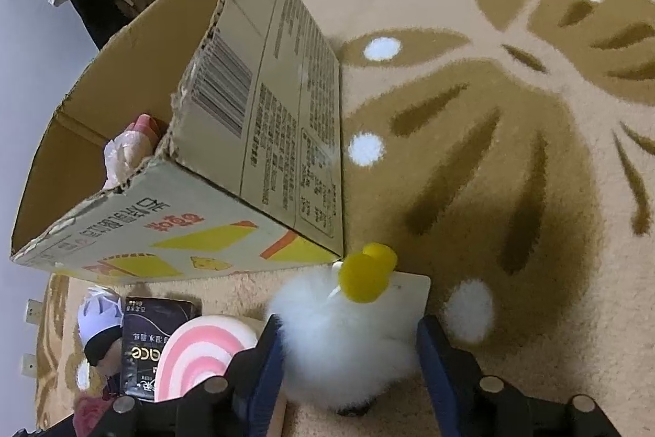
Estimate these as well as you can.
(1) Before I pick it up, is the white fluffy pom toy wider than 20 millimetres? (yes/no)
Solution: Yes.
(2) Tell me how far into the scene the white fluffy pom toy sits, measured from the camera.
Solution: 101 millimetres.
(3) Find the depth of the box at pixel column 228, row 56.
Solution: 84 millimetres.
